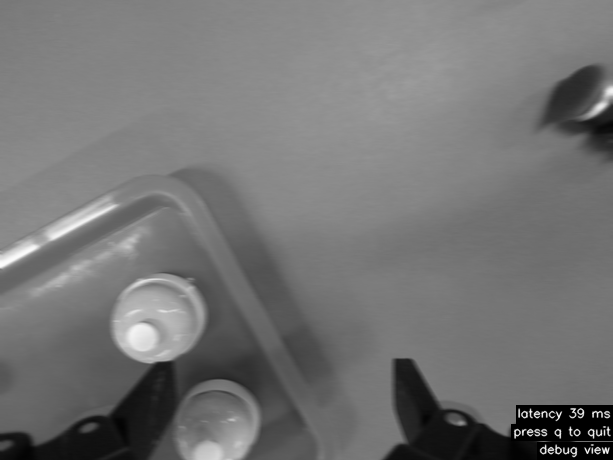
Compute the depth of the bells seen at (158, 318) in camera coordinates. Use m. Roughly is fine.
0.25 meters or so.
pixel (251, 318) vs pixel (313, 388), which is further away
Pixel (313, 388), I'd say.
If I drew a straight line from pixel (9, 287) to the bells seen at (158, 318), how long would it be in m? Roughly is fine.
About 0.12 meters apart.
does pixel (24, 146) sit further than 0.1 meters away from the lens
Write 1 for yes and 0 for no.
1
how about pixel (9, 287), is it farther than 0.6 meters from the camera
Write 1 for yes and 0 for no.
0
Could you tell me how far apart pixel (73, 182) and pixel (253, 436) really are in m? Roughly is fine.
About 0.23 meters.
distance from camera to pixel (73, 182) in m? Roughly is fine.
It's 0.27 meters away.
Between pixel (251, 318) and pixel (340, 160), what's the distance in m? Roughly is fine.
It's about 0.13 meters.
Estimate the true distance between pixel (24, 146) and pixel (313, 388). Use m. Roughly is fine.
About 0.28 meters, straight-line.
